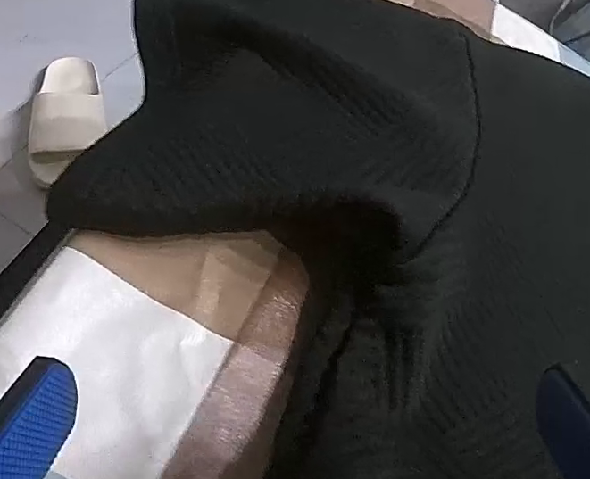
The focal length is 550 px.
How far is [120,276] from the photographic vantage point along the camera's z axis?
0.205 meters

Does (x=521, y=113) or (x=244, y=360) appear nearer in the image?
(x=244, y=360)

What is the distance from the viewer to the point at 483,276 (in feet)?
0.853

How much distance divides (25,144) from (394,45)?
84.3 centimetres

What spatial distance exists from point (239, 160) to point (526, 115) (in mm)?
235

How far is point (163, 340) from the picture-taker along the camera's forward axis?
0.196 metres

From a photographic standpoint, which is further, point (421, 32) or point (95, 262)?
point (421, 32)

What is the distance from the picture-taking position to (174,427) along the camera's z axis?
179 mm

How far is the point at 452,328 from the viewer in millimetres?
237

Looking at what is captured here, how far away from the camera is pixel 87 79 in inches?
39.16

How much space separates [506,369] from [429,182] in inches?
3.90

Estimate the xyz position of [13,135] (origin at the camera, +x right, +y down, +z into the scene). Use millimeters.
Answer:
(-540, -195, 951)

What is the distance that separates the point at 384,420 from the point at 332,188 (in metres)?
0.094

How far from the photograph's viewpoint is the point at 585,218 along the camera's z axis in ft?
1.060

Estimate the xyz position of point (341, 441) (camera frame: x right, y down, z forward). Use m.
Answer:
(0.016, 0.071, 0.183)

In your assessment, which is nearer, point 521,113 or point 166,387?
point 166,387

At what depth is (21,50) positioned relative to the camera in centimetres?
108.4

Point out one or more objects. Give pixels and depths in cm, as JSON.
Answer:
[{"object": "black shirt", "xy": [544, 288], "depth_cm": 27.3}, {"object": "checked desk", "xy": [106, 359], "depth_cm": 18.5}]
